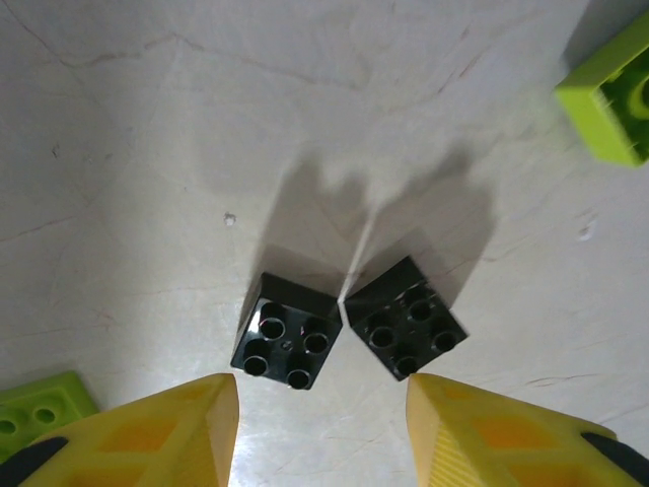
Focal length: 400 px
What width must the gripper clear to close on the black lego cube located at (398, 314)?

30 millimeters

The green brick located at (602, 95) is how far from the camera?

114 millimeters

